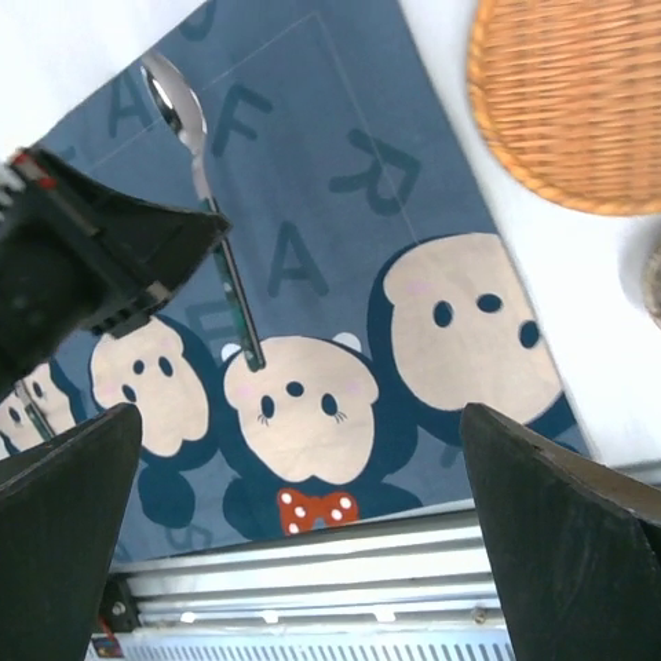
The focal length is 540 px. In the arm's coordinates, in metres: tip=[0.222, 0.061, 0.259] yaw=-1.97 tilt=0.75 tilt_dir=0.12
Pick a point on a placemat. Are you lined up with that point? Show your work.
Placemat: at (327, 205)
Where the gripper would land if lowered vertically: (455, 289)
Offset right in the picture: about -0.094 m
Offset up in the picture: about 0.054 m
Picture right, in the arm's axes = (cos(yaw), sin(yaw)) = (cos(-1.97), sin(-1.97)) = (-0.389, -0.921)
Picture up, in the arm's axes = (-sin(yaw), cos(yaw)) = (0.921, -0.389)
Move = offset right * picture right + offset up * picture up = -0.094 * (-0.389, -0.921) + 0.054 * (0.921, -0.389) = (0.086, 0.066) m
Goal = tip + move = (0.222, 0.061) + (0.086, 0.066) = (0.308, 0.127) m
Length of the move = sqrt(0.086^2 + 0.066^2) = 0.108 m
Lined up (within 0.02 m)? 0.108 >= 0.02, so no
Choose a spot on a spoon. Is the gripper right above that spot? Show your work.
Spoon: at (233, 287)
Where the gripper would land if lowered vertically: (455, 289)
Offset right in the picture: about -0.133 m
Offset up in the picture: about 0.000 m
Picture right, in the arm's axes = (cos(yaw), sin(yaw)) = (cos(-1.97), sin(-1.97)) = (-0.389, -0.921)
Picture up, in the arm's axes = (-sin(yaw), cos(yaw)) = (0.921, -0.389)
Move = offset right * picture right + offset up * picture up = -0.133 * (-0.389, -0.921) + 0.000 * (0.921, -0.389) = (0.052, 0.122) m
Goal = tip + move = (0.222, 0.061) + (0.052, 0.122) = (0.274, 0.183) m
Length of the move = sqrt(0.052^2 + 0.122^2) = 0.133 m
Lined up (within 0.02 m)? 0.133 >= 0.02, so no
